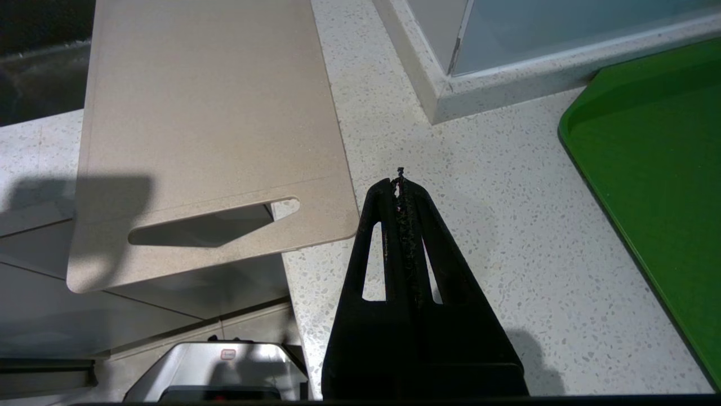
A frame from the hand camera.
- What distance separates the point at 634,280 from the camera in centimetres?
- About 27.7 cm
- What's the range from the camera to the point at 57,44 in centimetres?
- About 68.8 cm
- Looking at this photo, is the point at 604,320 farther from the camera than the point at 192,68? Reply YES or NO.
- NO
- Length of the straight line joining the point at 604,320 and the point at 634,280 in centimetres?
- About 4.5 cm
